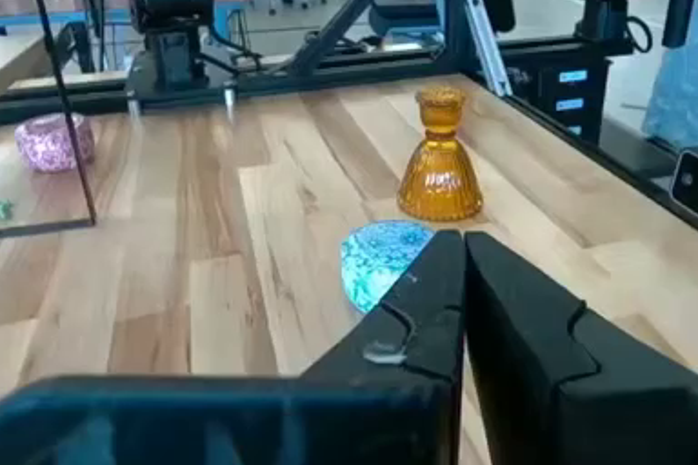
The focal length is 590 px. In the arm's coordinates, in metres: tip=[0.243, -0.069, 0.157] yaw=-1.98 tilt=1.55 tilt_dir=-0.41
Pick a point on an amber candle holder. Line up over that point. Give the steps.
Amber candle holder: at (440, 197)
Spot straight below the gripper: below the picture
Offset right in the picture: about 0.012 m
Offset up in the picture: about 0.330 m
Picture right, in the arm's axes = (cos(yaw), sin(yaw)) = (cos(-1.98), sin(-1.98)) = (-0.398, -0.917)
Picture up, in the arm's axes = (-sin(yaw), cos(yaw)) = (0.917, -0.398)
Move = offset right * picture right + offset up * picture up = 0.012 * (-0.398, -0.917) + 0.330 * (0.917, -0.398) = (0.298, -0.142) m
Target = tip + move = (0.243, -0.069) + (0.298, -0.142) = (0.541, -0.211) m
Length of the move = sqrt(0.298^2 + (-0.142)^2) = 0.330 m
Lined up before the move (within 0.02 m)? 0.330 >= 0.02, so no
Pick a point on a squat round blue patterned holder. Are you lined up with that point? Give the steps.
Squat round blue patterned holder: at (384, 244)
Spot straight below the gripper: below the picture
Offset right in the picture: about -0.027 m
Offset up in the picture: about 0.221 m
Picture right, in the arm's axes = (cos(yaw), sin(yaw)) = (cos(-1.98), sin(-1.98)) = (-0.398, -0.917)
Picture up, in the arm's axes = (-sin(yaw), cos(yaw)) = (0.917, -0.398)
Move = offset right * picture right + offset up * picture up = -0.027 * (-0.398, -0.917) + 0.221 * (0.917, -0.398) = (0.213, -0.063) m
Target = tip + move = (0.243, -0.069) + (0.213, -0.063) = (0.456, -0.132) m
Length of the move = sqrt(0.213^2 + (-0.063)^2) = 0.222 m
Lined up (within 0.02 m)? 0.222 >= 0.02, so no
